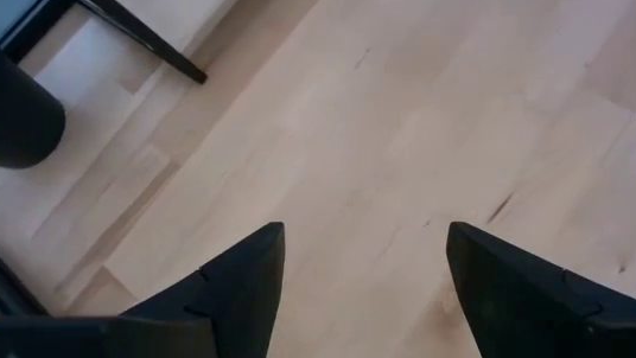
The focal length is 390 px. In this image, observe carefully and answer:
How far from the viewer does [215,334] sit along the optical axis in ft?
0.204

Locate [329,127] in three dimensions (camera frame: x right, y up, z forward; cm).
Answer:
(1.0, 4.4, 33.0)

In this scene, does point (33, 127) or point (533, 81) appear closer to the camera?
point (533, 81)

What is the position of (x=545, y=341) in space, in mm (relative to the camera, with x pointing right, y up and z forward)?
(38, -28, 63)

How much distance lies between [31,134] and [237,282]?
0.375 m

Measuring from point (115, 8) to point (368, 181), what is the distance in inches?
8.93

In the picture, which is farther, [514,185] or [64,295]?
[64,295]

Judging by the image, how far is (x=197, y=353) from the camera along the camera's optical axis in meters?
0.056

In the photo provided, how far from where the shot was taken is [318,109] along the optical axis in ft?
1.106

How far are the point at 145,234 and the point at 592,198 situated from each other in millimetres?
359

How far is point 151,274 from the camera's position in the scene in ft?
1.066

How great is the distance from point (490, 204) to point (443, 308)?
3.39 inches

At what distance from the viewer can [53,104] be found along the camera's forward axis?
37.5cm

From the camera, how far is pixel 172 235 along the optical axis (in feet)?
1.086

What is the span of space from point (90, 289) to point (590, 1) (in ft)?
1.616

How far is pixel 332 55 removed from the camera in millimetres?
349

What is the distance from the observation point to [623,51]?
300mm

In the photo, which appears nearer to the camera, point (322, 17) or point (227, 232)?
point (227, 232)

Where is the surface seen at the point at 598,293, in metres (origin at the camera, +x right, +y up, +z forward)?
(0.048, -0.020, 0.064)

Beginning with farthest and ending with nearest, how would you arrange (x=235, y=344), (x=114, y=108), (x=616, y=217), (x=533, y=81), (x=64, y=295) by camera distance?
(x=114, y=108) > (x=64, y=295) > (x=533, y=81) > (x=616, y=217) > (x=235, y=344)

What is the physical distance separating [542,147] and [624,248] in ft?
0.294

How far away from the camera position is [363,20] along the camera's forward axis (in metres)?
0.353

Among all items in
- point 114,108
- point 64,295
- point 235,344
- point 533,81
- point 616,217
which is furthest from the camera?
point 114,108
